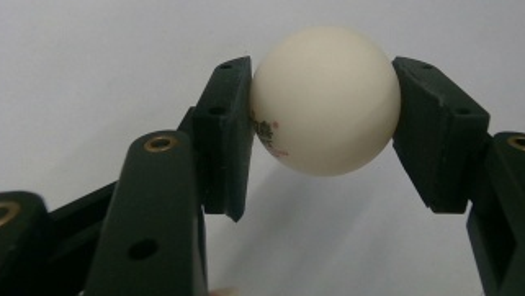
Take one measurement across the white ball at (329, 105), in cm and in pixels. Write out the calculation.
Actual span: about 4.1 cm
Endpoints: (275, 51), (376, 152)
Apparent span = sqrt((376 - 275)^2 + (152 - 51)^2) = 143 px
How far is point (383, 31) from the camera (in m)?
0.19
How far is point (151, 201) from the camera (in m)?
0.06
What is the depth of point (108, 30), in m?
0.17
